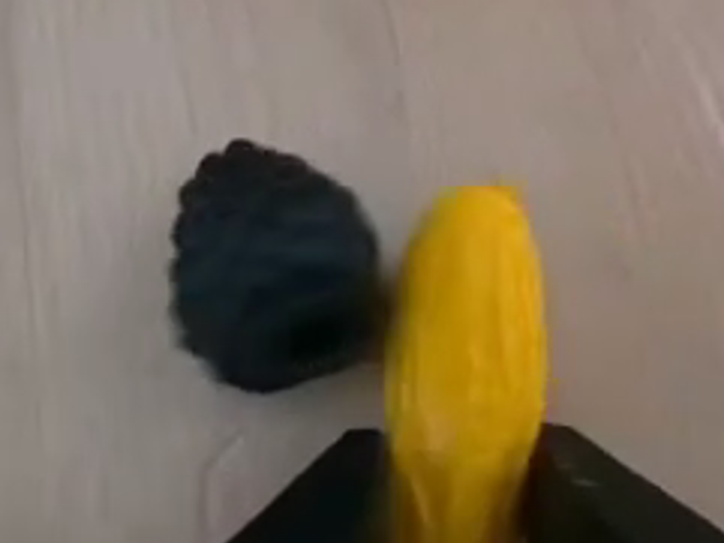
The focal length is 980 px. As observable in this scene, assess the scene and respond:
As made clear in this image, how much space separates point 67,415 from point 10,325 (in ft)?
0.034

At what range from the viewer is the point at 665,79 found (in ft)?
0.322

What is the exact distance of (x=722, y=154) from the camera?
0.097 metres

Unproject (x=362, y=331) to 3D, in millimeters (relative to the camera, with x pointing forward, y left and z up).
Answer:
(98, 0, -6)

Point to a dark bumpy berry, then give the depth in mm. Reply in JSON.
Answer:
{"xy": [274, 268], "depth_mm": 95}

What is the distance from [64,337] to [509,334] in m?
0.043

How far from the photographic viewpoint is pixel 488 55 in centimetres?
9.9

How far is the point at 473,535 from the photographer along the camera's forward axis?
0.093 m

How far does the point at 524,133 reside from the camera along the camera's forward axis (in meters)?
0.098

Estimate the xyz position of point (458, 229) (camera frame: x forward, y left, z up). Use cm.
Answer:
(9.4, -0.9, 0.4)

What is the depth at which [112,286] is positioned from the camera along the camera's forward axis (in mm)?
95

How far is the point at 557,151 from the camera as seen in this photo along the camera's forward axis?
9.7cm

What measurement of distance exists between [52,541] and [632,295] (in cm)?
6.0

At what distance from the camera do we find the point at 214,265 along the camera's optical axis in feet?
0.309
